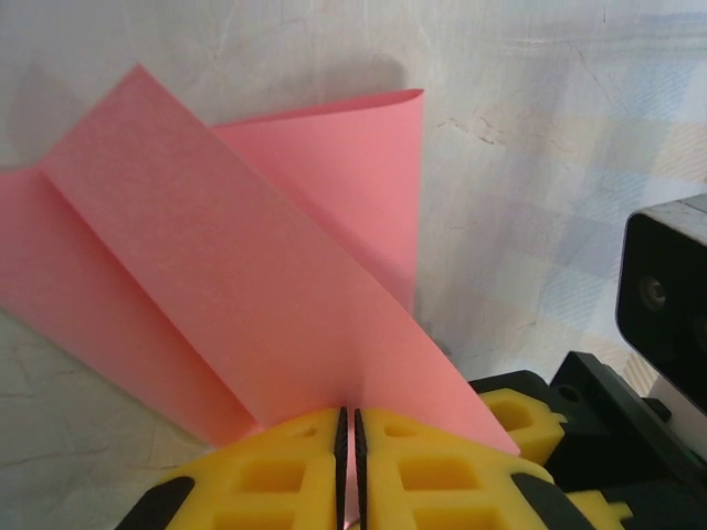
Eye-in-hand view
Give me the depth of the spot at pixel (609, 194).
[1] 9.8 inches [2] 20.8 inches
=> 1
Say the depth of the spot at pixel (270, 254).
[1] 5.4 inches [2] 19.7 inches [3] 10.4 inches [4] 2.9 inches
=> 4
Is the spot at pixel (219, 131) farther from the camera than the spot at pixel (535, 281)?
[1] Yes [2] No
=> 2
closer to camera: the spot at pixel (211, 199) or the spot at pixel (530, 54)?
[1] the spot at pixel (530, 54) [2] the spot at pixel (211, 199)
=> 2
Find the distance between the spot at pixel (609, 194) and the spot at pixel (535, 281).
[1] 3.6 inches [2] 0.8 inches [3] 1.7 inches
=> 1
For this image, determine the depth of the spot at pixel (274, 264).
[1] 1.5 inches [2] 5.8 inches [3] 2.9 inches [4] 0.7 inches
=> 3
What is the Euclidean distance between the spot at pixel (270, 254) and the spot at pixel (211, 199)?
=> 0.5 inches
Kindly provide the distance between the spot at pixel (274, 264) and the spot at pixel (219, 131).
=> 0.9 inches
